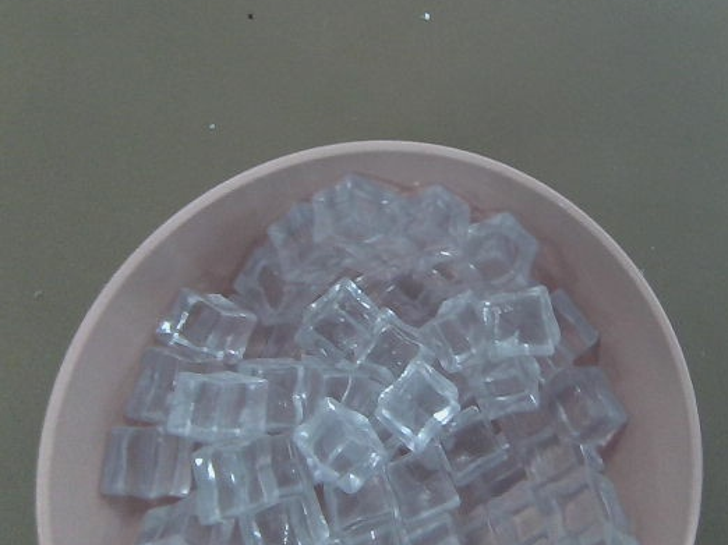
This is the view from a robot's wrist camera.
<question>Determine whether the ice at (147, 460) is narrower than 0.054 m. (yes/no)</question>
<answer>Yes.</answer>
